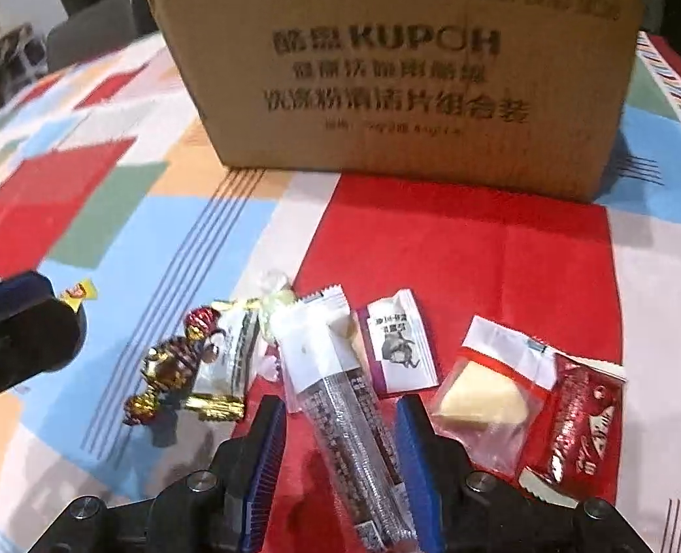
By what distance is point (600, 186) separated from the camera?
0.658 ft

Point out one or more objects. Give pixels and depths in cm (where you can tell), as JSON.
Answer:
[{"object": "open brown cardboard box", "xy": [400, 63], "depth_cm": 16.2}, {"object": "long clear-and-dark snack stick packet", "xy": [348, 422]}]

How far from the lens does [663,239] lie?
172mm

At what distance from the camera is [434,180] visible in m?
0.219

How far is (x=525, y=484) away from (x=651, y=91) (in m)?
0.365

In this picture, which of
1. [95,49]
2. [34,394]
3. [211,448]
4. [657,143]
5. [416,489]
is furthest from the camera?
[95,49]

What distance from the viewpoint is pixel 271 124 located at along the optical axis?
21.6 centimetres

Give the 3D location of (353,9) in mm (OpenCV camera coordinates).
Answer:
(6, -114, 145)

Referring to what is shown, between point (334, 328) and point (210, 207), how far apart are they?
13.5cm

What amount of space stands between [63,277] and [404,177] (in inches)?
9.36

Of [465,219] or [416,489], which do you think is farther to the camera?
[465,219]

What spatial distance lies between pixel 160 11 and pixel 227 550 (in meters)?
0.227

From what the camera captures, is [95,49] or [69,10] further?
[69,10]

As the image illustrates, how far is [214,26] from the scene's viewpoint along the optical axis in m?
0.165

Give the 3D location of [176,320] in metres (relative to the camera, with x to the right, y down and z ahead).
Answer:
(-0.085, 0.022, 0.195)

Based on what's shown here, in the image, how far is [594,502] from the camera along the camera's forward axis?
65 millimetres

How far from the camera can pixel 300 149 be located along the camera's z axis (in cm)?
22.8

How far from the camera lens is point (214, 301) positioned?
0.648ft
